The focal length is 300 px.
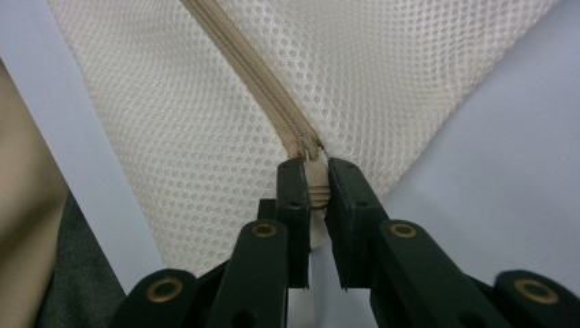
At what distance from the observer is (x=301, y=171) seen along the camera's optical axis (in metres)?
0.092

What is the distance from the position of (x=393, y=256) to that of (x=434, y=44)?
0.112 m

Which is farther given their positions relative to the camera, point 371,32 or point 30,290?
point 30,290

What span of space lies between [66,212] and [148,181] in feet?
0.409

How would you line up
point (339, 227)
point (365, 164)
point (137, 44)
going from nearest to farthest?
point (339, 227), point (365, 164), point (137, 44)

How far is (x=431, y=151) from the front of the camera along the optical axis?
126mm

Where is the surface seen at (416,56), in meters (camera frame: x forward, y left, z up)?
(0.135, -0.058, 0.049)

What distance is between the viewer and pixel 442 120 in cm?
12.2

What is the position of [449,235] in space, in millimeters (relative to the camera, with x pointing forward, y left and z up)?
(124, -67, -30)

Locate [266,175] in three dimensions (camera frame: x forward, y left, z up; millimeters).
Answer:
(109, 9, -4)

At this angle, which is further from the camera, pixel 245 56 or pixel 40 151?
pixel 40 151

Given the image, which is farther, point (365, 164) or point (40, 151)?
point (40, 151)

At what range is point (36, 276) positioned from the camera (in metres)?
0.187

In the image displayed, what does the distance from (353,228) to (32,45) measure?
0.223m

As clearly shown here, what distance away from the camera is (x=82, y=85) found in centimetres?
17.0

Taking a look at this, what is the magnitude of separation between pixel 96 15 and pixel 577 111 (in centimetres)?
24.8

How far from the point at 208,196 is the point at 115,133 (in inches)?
2.54

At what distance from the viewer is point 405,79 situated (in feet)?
0.432

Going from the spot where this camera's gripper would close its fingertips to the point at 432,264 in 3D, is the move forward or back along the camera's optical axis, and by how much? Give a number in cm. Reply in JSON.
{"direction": "back", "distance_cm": 5.4}

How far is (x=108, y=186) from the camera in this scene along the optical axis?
153 millimetres

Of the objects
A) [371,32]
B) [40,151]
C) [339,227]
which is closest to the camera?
[339,227]

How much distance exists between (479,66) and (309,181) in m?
0.092

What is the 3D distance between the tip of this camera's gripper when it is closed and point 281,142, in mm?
19

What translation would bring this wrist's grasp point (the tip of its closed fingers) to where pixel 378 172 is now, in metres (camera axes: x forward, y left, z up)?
(0.001, -0.025, 0.003)

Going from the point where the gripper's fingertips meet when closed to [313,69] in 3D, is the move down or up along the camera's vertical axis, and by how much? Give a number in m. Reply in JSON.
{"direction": "up", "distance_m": 0.043}

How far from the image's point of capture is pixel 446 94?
127 millimetres

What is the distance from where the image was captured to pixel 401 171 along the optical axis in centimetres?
11.6
